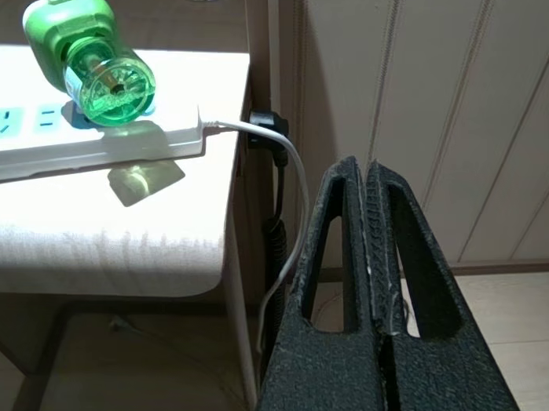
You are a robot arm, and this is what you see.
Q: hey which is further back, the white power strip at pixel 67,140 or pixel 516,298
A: Pixel 516,298 is deeper.
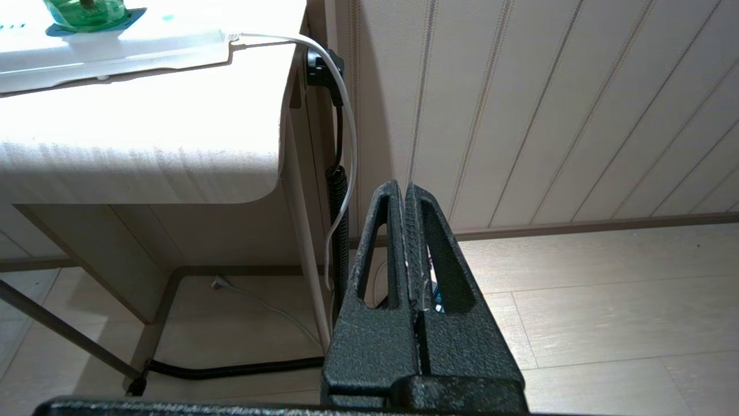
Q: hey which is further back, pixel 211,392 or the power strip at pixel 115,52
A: Pixel 211,392 is deeper.
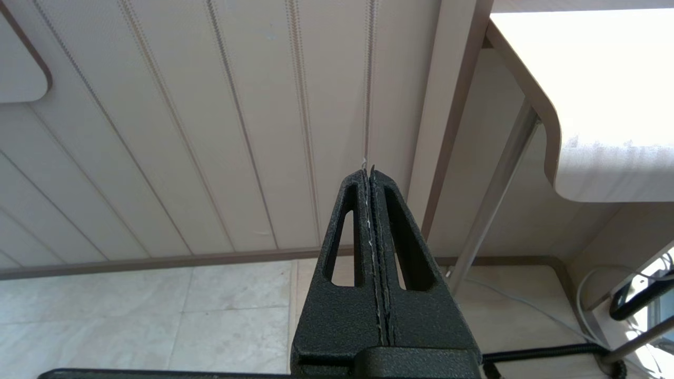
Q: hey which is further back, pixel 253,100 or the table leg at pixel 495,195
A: Pixel 253,100 is deeper.
